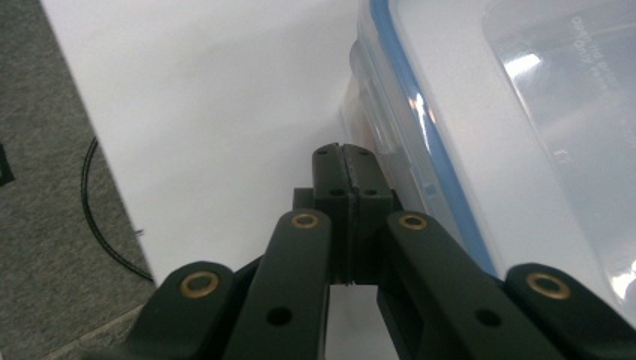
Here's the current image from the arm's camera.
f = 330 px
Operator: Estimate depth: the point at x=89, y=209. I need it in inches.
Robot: The depth is 30.7 in.
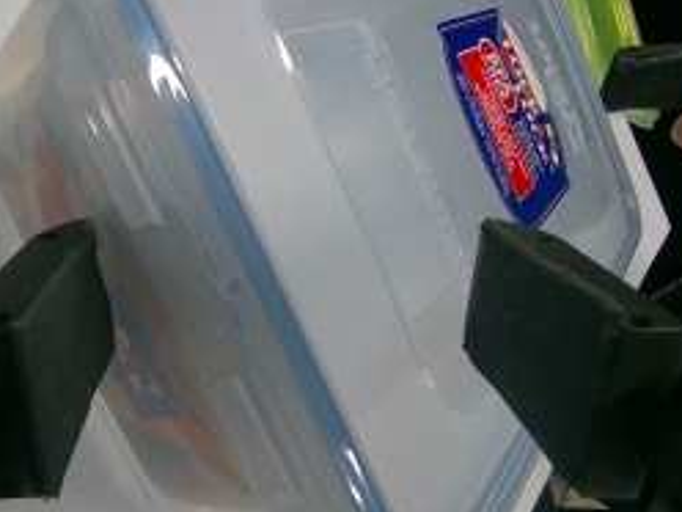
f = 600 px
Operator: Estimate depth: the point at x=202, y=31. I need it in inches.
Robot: The depth is 3.2 in.
